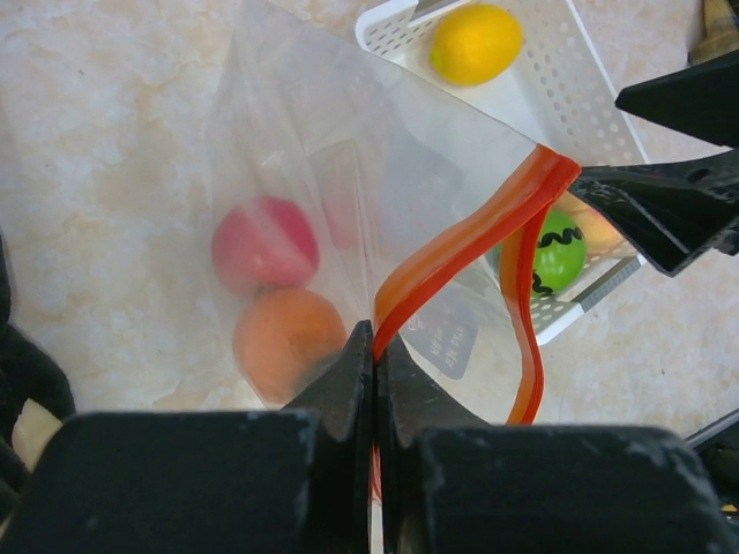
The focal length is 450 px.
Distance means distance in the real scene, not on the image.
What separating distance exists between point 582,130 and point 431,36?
17.8 centimetres

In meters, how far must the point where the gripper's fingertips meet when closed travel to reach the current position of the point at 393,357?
0.038

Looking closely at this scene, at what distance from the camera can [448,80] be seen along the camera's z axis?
42.4 cm

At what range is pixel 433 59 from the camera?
0.412 metres

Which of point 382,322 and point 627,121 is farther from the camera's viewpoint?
point 627,121

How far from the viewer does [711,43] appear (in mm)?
540

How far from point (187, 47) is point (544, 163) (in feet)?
1.151

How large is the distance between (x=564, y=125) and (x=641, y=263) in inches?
6.44

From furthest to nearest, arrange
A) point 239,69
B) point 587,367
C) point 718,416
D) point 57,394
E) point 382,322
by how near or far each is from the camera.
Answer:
1. point 718,416
2. point 587,367
3. point 239,69
4. point 57,394
5. point 382,322

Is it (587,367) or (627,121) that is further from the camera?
(587,367)

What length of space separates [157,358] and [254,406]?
0.284 ft

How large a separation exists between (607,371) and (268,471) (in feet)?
1.774

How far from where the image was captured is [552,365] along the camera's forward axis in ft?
1.549

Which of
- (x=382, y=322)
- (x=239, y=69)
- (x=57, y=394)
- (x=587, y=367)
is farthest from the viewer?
(x=587, y=367)

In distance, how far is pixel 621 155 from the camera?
431 mm

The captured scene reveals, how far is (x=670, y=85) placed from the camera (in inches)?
10.05

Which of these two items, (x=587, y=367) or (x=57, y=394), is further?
(x=587, y=367)

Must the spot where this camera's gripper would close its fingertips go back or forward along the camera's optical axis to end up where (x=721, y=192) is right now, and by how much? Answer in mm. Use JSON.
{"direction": "forward", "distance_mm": 41}

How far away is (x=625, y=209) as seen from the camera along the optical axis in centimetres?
24.4

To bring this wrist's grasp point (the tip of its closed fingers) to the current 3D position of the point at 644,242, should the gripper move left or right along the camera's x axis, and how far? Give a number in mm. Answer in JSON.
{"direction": "right", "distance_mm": 145}

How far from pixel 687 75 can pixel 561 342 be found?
0.294 meters

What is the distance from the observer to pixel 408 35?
400mm

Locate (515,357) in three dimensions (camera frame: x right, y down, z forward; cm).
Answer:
(14.1, 8.0, 45.4)

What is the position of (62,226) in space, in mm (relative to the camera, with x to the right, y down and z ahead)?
(-238, -39, 339)

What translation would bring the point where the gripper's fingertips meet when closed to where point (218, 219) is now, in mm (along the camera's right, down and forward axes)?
(-132, -68, 228)

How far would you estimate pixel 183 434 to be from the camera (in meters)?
0.033

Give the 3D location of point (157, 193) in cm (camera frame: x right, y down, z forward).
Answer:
(-17.6, -6.8, 36.2)
